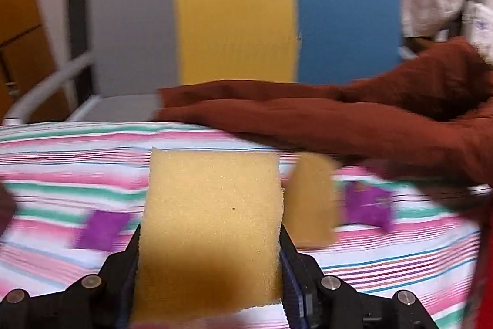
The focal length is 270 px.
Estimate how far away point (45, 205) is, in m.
0.298
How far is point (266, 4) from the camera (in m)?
0.707
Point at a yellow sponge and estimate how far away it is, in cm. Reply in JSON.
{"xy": [211, 238], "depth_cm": 9.6}
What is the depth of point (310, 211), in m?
0.209
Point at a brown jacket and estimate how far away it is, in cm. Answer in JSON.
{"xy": [385, 120], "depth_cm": 24.3}
